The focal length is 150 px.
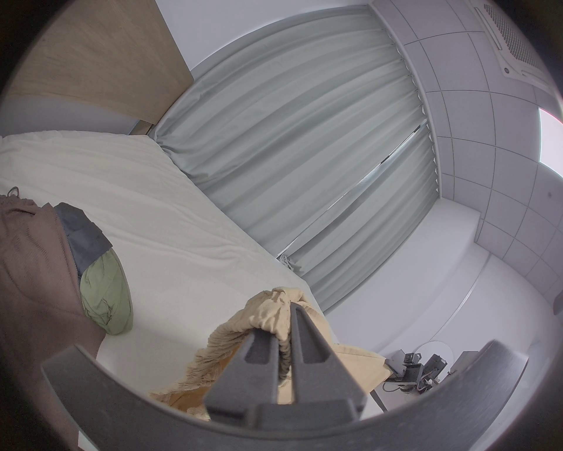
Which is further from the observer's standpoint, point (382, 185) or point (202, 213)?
point (382, 185)

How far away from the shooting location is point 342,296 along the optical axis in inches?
75.49

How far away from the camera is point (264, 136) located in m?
0.962

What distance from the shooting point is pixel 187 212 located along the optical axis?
0.638 metres

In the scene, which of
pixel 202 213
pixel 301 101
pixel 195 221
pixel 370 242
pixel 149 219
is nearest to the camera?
pixel 149 219

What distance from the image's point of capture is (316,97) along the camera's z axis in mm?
906

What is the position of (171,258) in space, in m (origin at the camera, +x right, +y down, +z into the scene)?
(-0.323, 0.096, 0.383)

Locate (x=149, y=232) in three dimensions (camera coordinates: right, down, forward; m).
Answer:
(-0.389, 0.019, 0.362)

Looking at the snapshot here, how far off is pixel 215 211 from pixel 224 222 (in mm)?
103

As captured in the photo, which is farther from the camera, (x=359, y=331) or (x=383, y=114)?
(x=359, y=331)

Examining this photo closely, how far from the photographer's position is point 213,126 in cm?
84.7

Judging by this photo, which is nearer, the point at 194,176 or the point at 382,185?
the point at 194,176

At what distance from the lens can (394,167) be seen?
1341 millimetres

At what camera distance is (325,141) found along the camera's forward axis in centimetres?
107.9

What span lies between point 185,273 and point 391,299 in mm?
2384

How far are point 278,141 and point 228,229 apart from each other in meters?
0.719

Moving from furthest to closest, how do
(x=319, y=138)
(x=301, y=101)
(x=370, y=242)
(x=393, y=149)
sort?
1. (x=370, y=242)
2. (x=393, y=149)
3. (x=319, y=138)
4. (x=301, y=101)

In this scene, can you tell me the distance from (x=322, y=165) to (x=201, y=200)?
940 mm

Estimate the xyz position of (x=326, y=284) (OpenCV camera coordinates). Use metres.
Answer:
(0.547, 0.708, 1.735)

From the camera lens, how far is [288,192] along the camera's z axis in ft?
3.897

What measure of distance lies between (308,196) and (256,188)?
436 mm

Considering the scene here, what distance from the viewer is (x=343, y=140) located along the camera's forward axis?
111.0 cm

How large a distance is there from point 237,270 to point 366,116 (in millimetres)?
1565
